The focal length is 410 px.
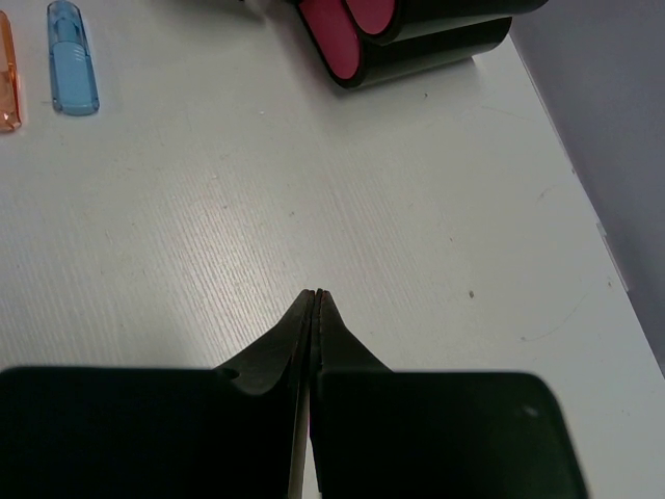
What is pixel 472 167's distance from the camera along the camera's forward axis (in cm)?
42.2

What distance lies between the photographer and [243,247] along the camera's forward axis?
0.312 m

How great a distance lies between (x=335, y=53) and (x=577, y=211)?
1.093 feet

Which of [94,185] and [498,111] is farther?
[498,111]

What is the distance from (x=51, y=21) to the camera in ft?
0.936

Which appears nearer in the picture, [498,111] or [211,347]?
[211,347]

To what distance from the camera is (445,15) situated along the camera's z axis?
0.312 meters

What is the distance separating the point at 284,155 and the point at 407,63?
14.5 cm

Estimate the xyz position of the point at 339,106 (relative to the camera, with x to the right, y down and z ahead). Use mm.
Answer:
(6, -137, 374)

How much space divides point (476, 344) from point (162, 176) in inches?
12.02

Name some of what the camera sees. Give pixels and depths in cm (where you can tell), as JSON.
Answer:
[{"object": "drawers", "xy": [358, 31], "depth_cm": 31.8}, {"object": "orange pen", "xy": [4, 72]}, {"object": "blue pen", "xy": [72, 58], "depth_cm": 28.1}]

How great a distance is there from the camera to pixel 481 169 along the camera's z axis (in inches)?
16.78

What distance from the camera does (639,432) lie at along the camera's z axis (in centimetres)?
43.6

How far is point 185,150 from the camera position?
1.020 feet

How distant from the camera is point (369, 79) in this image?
1.174 feet

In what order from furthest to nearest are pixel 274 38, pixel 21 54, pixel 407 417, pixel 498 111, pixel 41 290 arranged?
pixel 498 111 > pixel 274 38 > pixel 21 54 > pixel 41 290 > pixel 407 417

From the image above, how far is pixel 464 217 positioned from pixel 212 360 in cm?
27.0

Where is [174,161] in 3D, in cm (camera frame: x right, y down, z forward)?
(-12.0, -7.1, 30.6)
